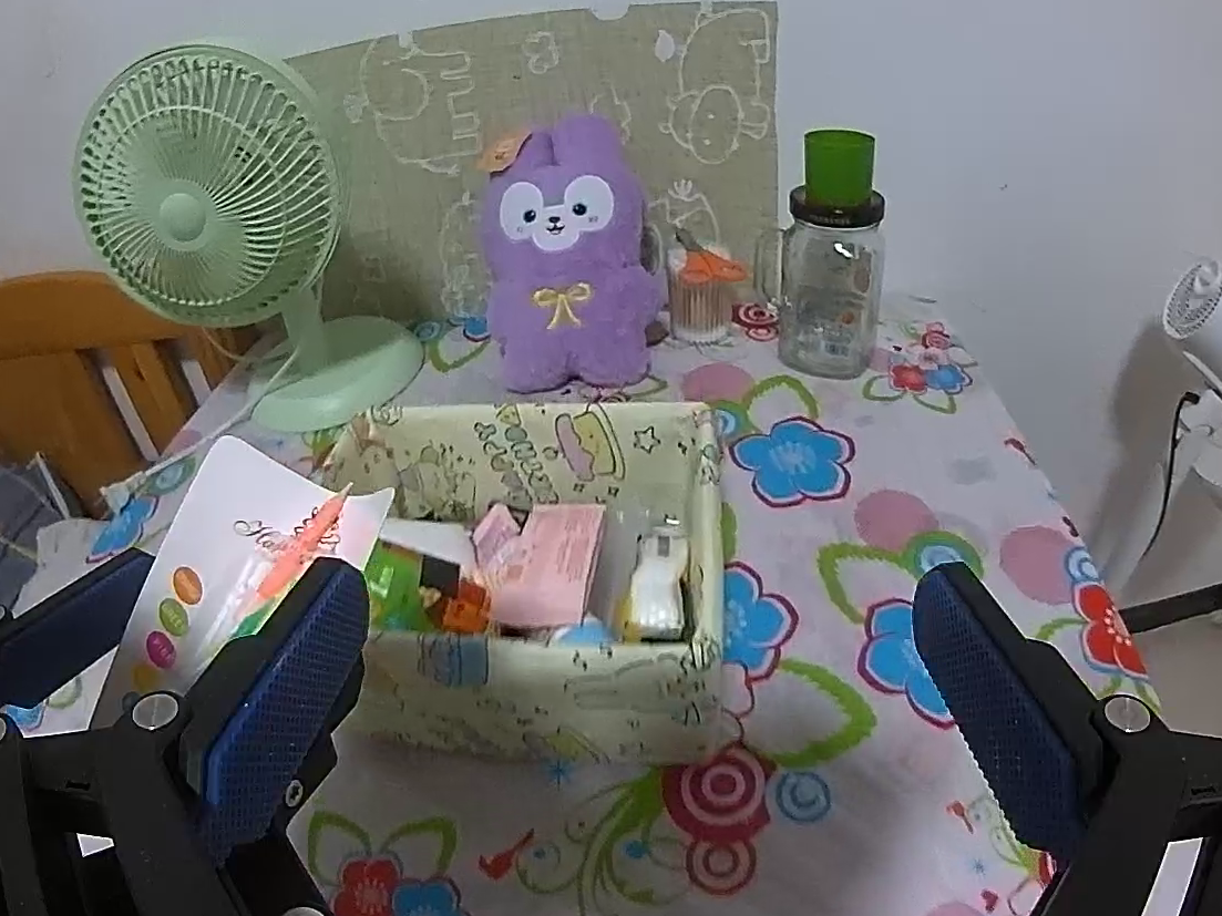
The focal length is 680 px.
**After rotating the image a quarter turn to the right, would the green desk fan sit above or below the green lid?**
Above

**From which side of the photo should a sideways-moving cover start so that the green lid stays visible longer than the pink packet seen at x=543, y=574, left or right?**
Left

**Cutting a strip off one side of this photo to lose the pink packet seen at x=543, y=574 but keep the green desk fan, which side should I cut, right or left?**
Right

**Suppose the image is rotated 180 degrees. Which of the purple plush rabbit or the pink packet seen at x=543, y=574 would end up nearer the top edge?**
The pink packet

